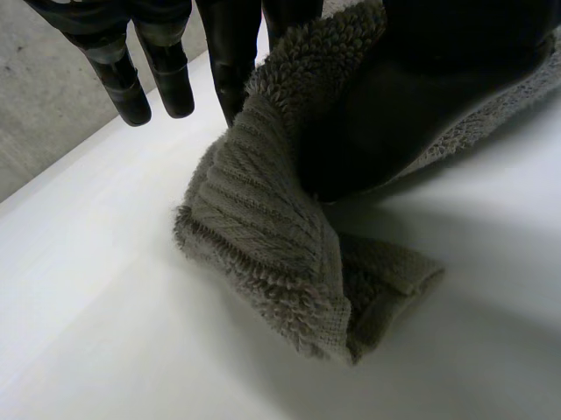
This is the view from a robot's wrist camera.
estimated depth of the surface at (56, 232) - 39.7 cm
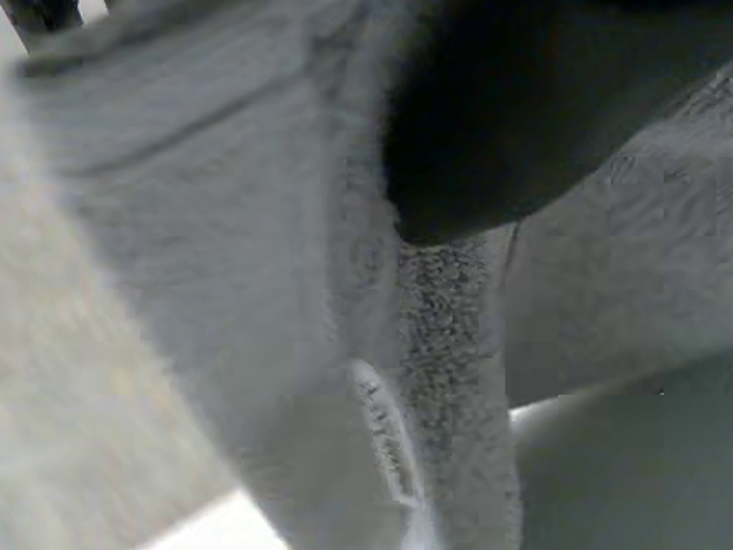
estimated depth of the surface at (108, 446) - 58.1 cm
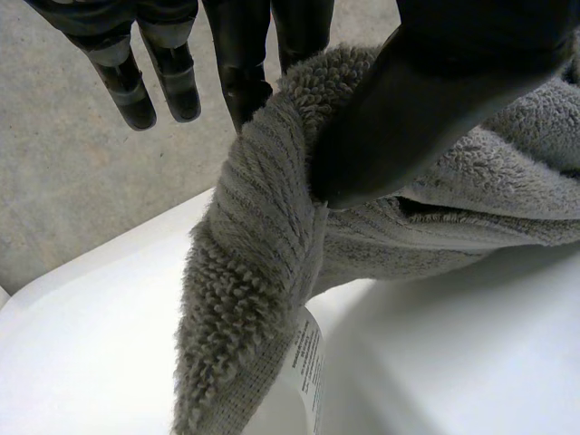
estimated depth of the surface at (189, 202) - 69.1 cm
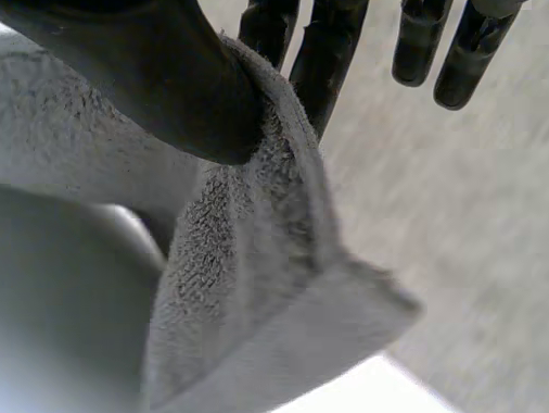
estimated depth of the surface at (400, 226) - 61.7 cm
